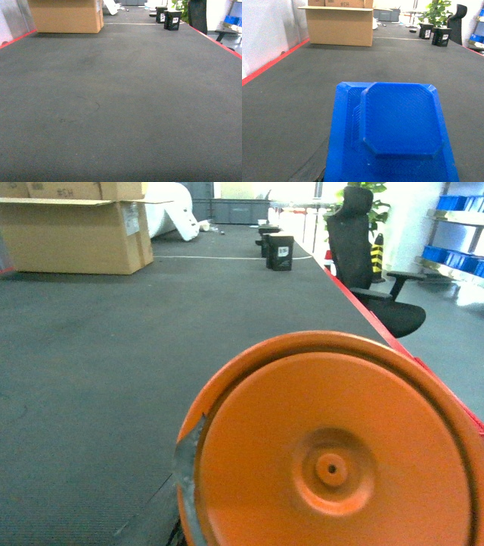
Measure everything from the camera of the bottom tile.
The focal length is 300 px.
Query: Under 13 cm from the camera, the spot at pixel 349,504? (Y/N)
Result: Y
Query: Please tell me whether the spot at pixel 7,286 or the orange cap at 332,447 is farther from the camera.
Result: the spot at pixel 7,286
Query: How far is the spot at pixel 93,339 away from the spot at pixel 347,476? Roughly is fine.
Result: 71 cm
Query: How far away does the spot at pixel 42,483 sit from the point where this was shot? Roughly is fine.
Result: 35 cm
